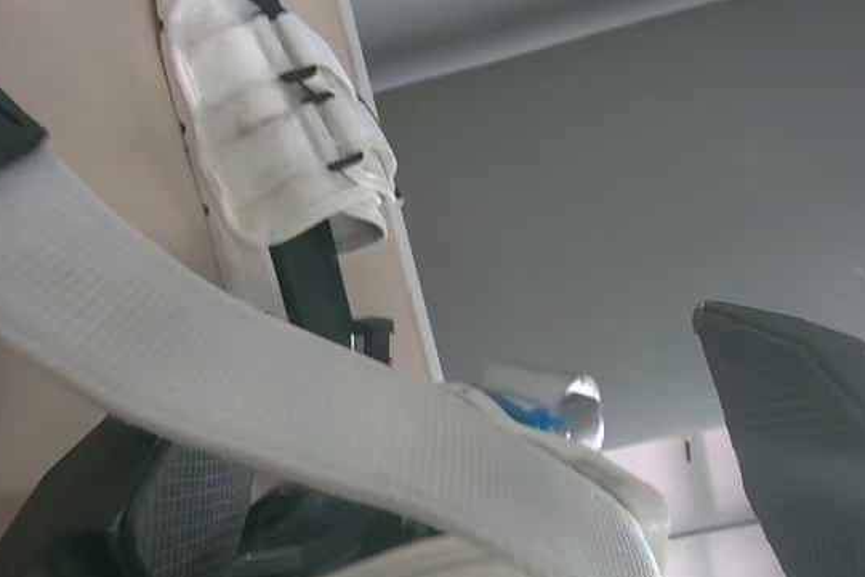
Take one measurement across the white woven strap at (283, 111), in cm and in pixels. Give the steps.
Real span ~ 7.4 cm
Edges: (195, 151), (349, 83)
Span in pixels = sqrt((349 - 195)**2 + (151 - 83)**2) = 168 px
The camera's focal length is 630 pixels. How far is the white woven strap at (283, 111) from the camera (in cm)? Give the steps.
Distance = focal length * real span / span in pixels = 630 * 7.4 / 168 = 27.8 cm
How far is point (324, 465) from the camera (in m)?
0.066
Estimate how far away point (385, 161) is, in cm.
28.8
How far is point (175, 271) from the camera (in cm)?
6.9
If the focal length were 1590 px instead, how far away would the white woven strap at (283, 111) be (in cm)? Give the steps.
Distance = focal length * real span / span in pixels = 1590 * 7.4 / 168 = 70.0 cm
